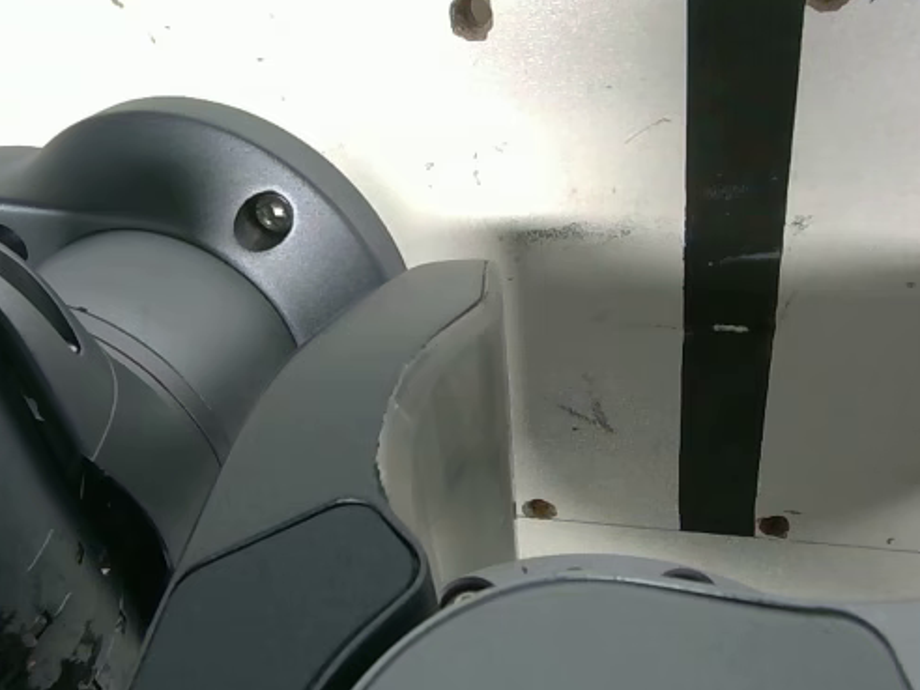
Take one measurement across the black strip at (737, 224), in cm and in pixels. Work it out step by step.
Actual span ~ 2.0 cm
Endpoints: (685, 220), (784, 229)
Span in the image = sqrt((784 - 685)**2 + (229 - 220)**2) = 99 px
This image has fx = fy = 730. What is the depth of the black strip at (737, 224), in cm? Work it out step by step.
Depth = focal length * actual span / span in the image = 730 * 2.0 / 99 = 14.7 cm
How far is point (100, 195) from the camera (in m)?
0.155
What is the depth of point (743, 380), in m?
0.173
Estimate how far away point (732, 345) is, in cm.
16.8
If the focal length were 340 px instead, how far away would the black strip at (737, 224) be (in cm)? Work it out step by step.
Depth = focal length * actual span / span in the image = 340 * 2.0 / 99 = 6.9 cm
